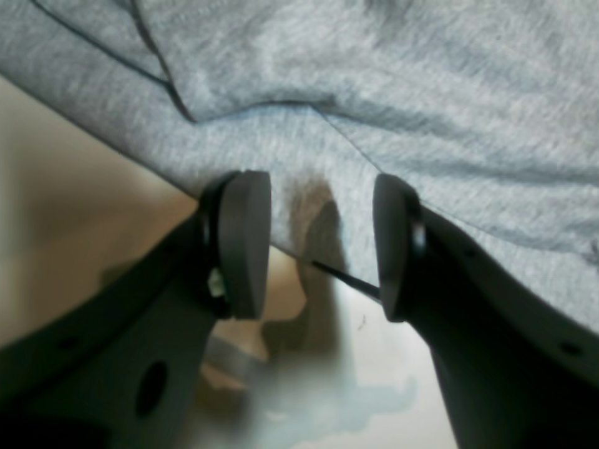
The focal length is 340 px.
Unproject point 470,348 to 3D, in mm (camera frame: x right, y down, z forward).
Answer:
(35, 25, 67)

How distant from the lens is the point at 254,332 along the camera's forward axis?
0.150 meters

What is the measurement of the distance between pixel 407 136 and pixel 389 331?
0.290 ft

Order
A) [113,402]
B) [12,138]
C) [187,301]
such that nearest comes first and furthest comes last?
1. [113,402]
2. [187,301]
3. [12,138]

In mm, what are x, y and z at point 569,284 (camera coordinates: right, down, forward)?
(132, 29, 160)

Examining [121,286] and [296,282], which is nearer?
[121,286]

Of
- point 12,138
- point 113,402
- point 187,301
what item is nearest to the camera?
point 113,402

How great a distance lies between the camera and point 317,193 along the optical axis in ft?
0.484

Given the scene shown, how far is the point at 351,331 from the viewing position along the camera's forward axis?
153 millimetres

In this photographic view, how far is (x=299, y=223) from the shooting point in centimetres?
14.8

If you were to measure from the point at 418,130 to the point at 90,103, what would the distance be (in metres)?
0.138

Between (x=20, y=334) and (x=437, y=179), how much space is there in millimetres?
189

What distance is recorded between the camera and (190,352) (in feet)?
0.276

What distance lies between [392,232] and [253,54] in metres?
0.092

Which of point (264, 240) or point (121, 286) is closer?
point (121, 286)

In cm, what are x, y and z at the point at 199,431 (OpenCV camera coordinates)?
(-4.3, 9.0, 15.0)

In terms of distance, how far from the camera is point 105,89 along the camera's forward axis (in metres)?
0.144

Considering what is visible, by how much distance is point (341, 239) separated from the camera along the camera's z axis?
15.0cm

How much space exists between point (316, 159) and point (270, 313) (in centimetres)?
7.0

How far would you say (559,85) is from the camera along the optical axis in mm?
155

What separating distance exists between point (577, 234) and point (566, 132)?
0.049 meters

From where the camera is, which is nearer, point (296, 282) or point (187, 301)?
point (187, 301)

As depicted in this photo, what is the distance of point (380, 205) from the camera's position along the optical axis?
4.25 inches
